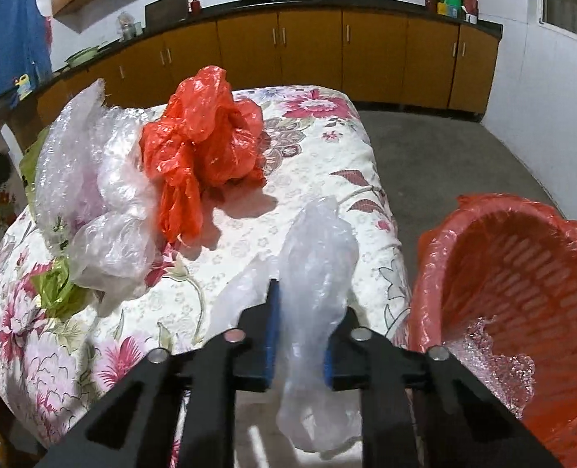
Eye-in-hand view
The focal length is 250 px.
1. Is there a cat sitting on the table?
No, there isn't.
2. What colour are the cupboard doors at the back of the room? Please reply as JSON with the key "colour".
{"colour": "brown"}
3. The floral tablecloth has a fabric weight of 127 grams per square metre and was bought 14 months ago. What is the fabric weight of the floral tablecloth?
The floral tablecloth has a fabric weight of 127 grams per square metre.
4. Looking at this photo, what's the depth of the spot at pixel (x=190, y=94) in inches?
6.5 inches
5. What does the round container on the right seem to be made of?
It seems to be made of plastic.
6. How far from the camera would you say the spot at pixel (x=396, y=132) is in inches?
50.6 inches
7. How far is the floral-covered desk near (x=299, y=160) from where the picture was taken in inches?
9.3 inches
